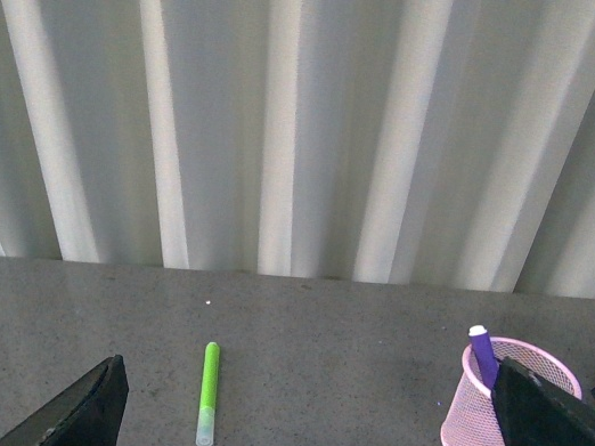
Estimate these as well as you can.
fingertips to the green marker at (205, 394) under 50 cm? Yes.
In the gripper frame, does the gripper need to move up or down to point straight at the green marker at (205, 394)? Down.
